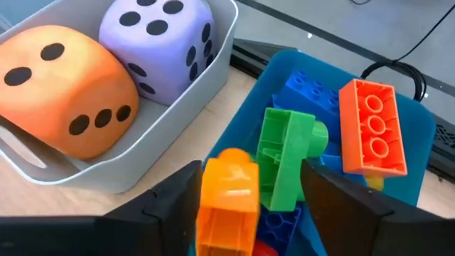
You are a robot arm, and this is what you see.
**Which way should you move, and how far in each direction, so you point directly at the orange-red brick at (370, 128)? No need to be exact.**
86 mm to the right, then 3 mm up

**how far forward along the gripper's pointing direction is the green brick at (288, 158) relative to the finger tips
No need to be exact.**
about 26 mm

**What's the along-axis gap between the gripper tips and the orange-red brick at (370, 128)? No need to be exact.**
about 49 mm

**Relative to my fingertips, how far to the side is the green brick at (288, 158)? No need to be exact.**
26 mm to the right

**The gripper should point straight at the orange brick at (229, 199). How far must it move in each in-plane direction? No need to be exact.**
10 mm to the left, then 12 mm down

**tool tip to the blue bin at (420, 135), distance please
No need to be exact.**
about 143 mm

